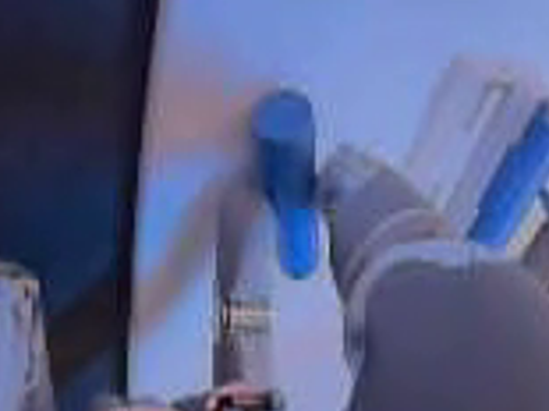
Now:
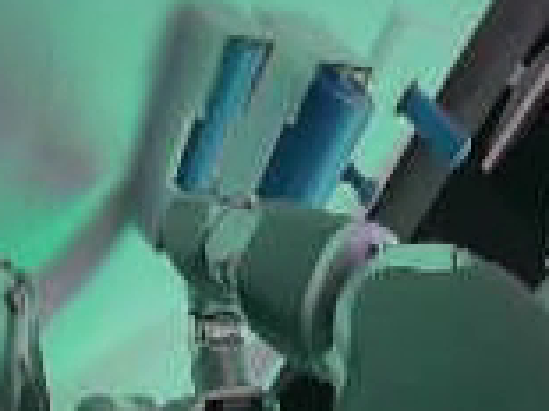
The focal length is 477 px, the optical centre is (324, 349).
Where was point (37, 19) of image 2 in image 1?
[378, 63]
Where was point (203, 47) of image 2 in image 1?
[468, 89]
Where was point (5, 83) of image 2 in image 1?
[354, 101]
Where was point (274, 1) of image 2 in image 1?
[504, 51]
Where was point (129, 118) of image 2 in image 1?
[410, 133]
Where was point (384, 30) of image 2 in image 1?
out of view
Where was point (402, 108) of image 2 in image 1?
out of view
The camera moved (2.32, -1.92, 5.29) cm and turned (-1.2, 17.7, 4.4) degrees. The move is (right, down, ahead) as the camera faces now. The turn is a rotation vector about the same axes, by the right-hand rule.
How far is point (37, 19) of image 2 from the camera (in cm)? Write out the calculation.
In image 1: (378, 63)
Lens distortion: too large to triangulate
Depth by eye ≈ 6.8 cm
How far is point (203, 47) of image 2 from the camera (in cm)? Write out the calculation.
In image 1: (468, 89)
Lens distortion: too large to triangulate
Depth by eye ≈ 10.1 cm
